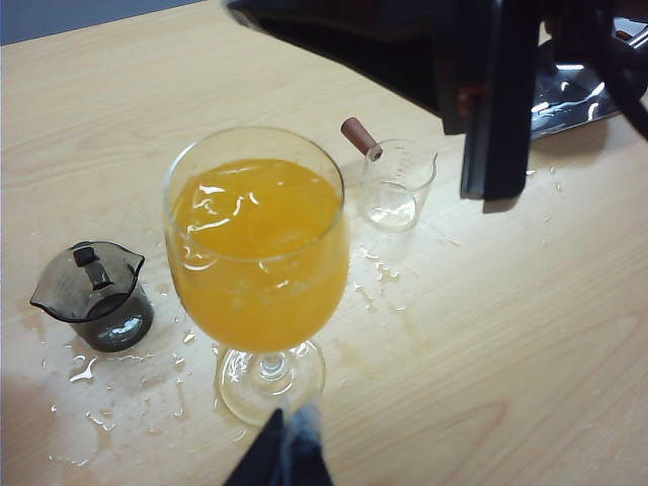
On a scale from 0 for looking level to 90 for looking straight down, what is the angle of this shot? 55°
